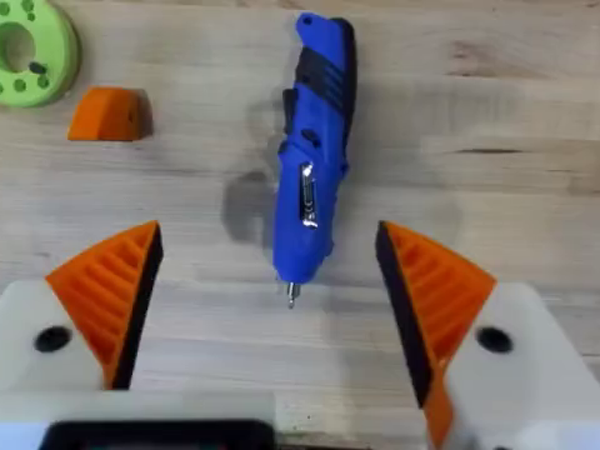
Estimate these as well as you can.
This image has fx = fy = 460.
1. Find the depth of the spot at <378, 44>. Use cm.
36.5
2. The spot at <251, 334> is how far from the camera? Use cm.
40.8
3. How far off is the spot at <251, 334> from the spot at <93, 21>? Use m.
0.293
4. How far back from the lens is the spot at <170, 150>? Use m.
0.375
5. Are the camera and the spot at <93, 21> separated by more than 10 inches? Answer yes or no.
yes
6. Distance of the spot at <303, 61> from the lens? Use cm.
33.7
